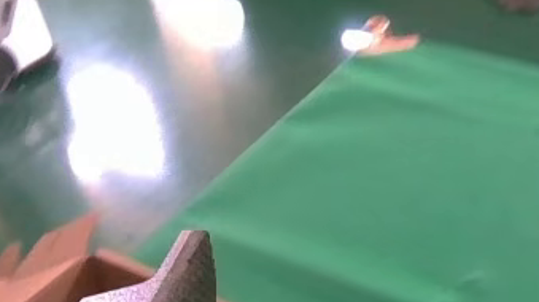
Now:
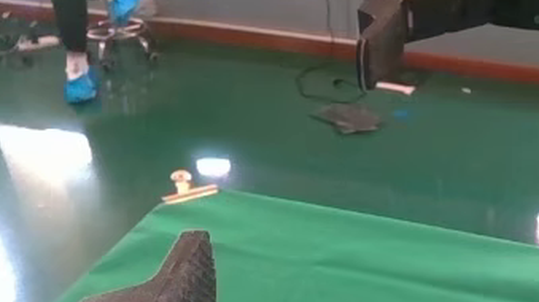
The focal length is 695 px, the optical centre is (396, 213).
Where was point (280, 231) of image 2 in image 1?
[493, 93]
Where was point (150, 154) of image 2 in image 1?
[303, 21]
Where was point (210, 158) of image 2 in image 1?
[365, 28]
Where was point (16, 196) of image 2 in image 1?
[171, 55]
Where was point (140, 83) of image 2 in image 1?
out of view
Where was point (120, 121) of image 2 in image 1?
out of view
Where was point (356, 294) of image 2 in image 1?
out of view
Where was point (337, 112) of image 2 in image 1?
out of view
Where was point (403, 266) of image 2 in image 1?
out of view
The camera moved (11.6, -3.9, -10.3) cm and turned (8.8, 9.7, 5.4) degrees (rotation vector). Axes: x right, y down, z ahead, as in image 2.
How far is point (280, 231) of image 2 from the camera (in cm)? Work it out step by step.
In image 1: (493, 93)
Lens distortion: small
Corrected for the turn = (493, 93) rotated by (-8.8, -9.7, -5.4) degrees = (368, 199)
Parallax in x = 368 - 280 = 88 px
Pixels from centre = 368 - 396 = -28 px
Depth = (focal length * move right - pixels from centre * move ahead) / parallax = (695 * 11.6 - (-28) * (-10.3)) / 88 = (8062 - 288.4) / 88 = 7773.6 / 88 = 88.3 cm
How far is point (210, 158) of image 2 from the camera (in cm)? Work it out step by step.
In image 1: (365, 28)
Lens distortion: small
Corrected for the turn = (365, 28) rotated by (-8.8, -9.7, -5.4) degrees = (235, 145)
Parallax in x = 235 - 210 = 25 px
Pixels from centre = 235 - 396 = -161 px
Depth = (focal length * move right - pixels from centre * move ahead) / parallax = (695 * 11.6 - (-161) * (-10.3)) / 25 = (8062 - 1658.3) / 25 = 6403.7 / 25 = 256.1 cm
